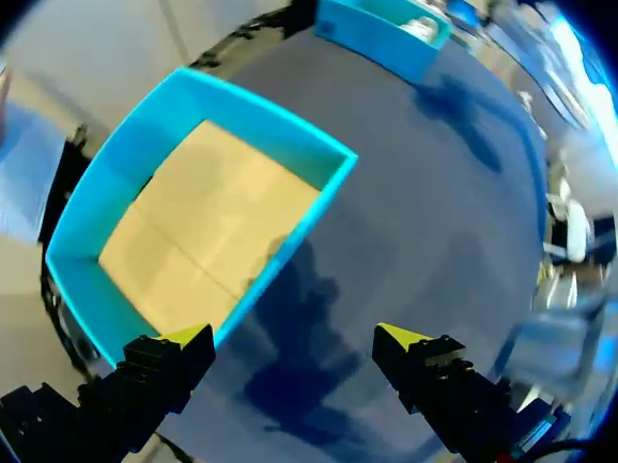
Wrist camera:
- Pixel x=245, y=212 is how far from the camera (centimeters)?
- 34.4 centimeters
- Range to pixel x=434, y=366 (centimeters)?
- 6.1 centimeters
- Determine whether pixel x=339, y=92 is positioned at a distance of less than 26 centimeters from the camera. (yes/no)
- No
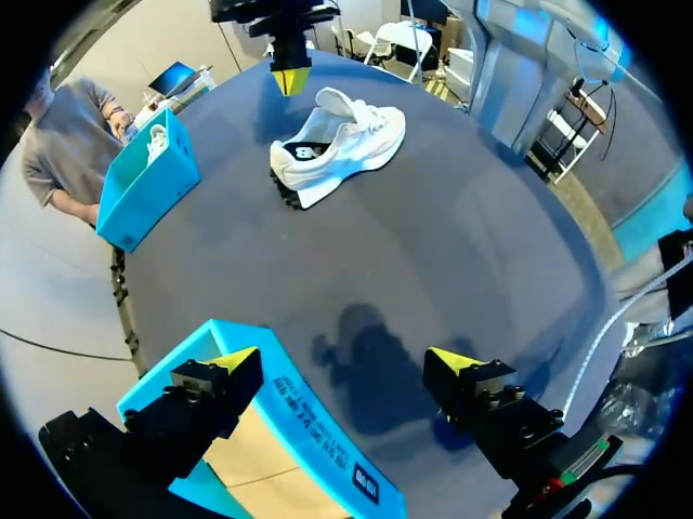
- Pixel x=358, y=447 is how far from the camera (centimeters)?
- 25.9 centimeters
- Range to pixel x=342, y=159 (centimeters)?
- 33.6 centimeters
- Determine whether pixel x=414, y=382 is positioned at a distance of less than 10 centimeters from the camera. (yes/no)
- No
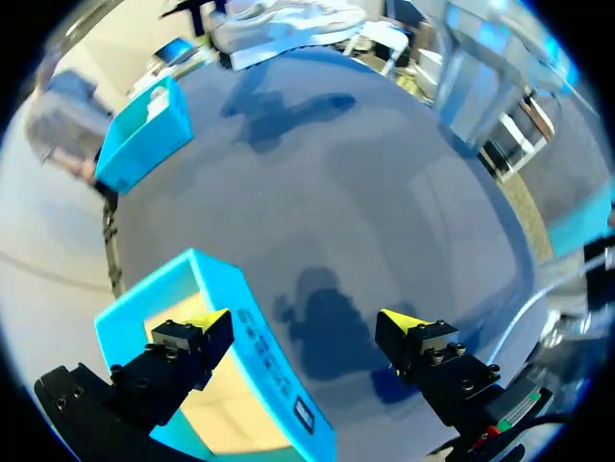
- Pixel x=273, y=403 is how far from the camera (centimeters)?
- 16.5 centimeters
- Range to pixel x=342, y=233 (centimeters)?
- 34.7 centimeters
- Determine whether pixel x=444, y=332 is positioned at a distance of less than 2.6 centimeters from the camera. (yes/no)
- No
